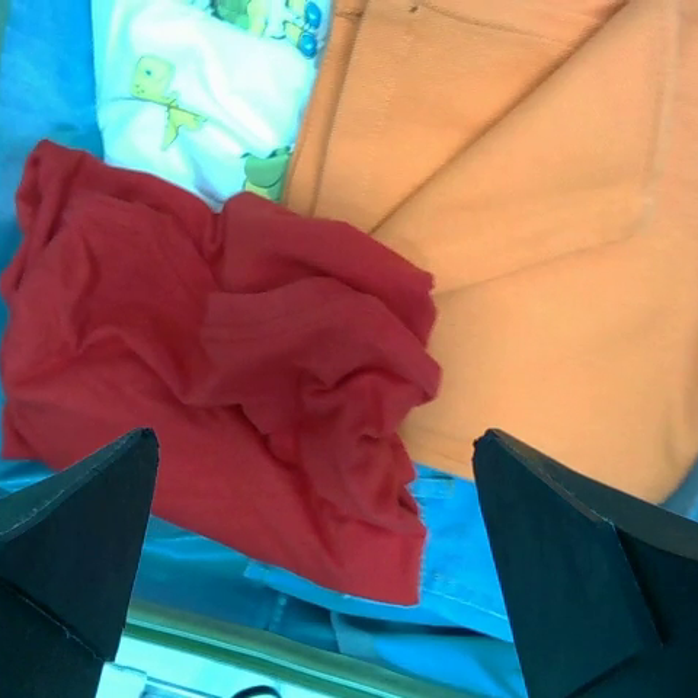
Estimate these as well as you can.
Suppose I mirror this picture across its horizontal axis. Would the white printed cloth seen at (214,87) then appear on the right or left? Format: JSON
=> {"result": "left"}
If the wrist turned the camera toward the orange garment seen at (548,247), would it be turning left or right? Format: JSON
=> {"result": "right"}
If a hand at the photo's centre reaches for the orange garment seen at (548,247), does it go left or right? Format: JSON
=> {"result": "right"}
